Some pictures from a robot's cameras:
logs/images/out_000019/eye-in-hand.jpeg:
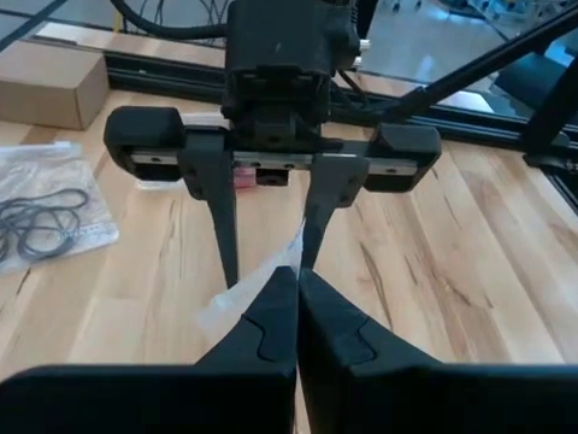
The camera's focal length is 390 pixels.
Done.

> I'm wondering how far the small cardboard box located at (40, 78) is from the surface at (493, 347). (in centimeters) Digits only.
51.8
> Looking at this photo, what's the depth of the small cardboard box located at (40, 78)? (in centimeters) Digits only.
40.3
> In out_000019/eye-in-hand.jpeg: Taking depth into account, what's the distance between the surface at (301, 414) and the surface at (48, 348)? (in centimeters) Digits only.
18.1
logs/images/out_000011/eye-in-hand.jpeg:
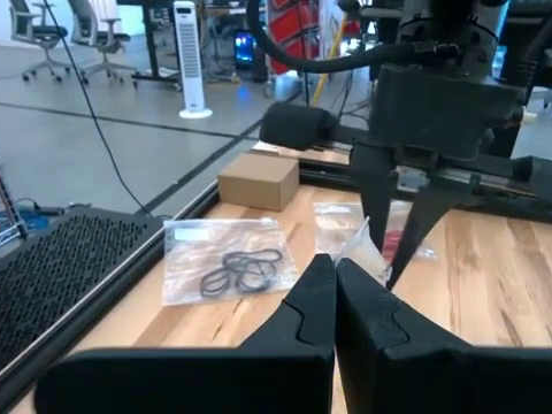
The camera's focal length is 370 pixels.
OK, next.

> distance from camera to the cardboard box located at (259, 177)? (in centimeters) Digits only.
59.5
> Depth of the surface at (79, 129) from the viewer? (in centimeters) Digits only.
334.9
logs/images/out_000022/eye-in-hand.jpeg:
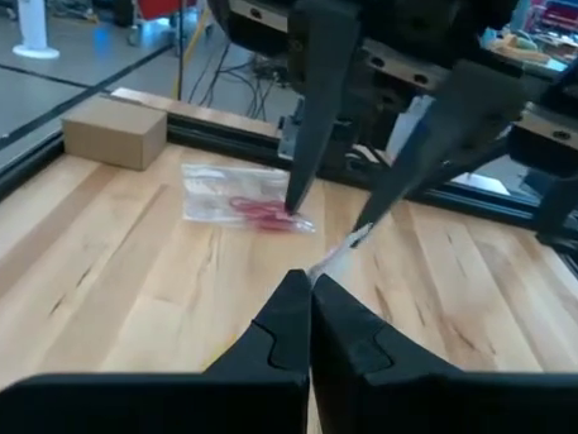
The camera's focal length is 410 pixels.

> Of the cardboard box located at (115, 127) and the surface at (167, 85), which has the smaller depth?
cardboard box located at (115, 127)
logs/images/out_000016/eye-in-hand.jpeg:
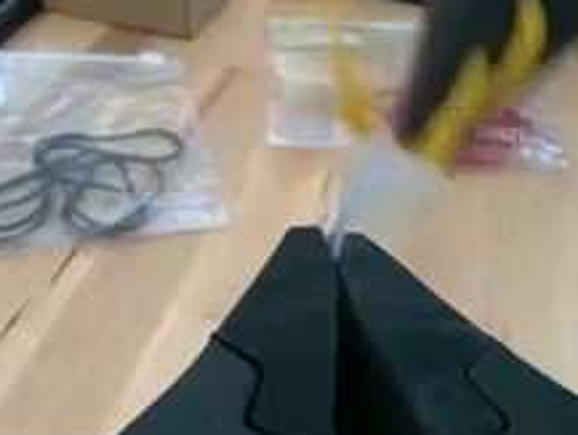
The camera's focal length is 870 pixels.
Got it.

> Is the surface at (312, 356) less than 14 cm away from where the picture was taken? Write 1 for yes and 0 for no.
1
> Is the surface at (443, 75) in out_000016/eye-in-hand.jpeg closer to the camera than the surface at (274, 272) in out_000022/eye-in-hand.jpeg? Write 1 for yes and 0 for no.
1
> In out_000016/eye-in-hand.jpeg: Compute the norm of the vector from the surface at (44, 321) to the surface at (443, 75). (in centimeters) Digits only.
25.8
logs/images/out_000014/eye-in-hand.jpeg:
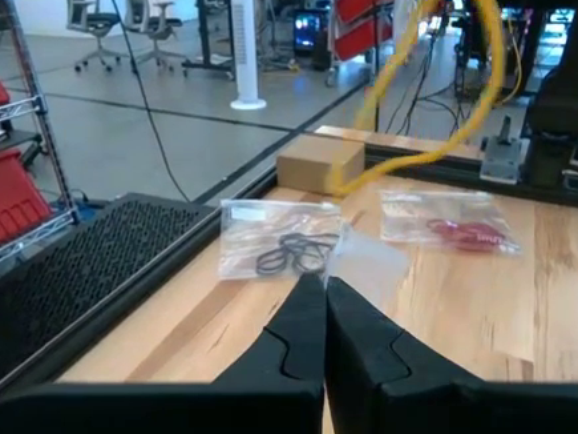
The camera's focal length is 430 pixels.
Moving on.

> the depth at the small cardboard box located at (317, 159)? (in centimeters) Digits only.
63.2
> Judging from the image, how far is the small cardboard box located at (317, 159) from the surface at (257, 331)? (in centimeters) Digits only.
30.5
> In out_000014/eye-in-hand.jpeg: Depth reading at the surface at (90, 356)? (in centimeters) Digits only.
38.1
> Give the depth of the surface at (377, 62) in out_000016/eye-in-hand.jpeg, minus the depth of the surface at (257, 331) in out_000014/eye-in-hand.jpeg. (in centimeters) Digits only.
12.9
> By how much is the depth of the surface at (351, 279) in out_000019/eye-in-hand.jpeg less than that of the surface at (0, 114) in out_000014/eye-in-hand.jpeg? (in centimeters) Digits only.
66.9
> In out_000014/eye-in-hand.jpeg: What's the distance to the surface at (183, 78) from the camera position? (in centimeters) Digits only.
468.2
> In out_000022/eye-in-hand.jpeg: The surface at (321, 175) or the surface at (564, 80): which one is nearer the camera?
surface at (564, 80)
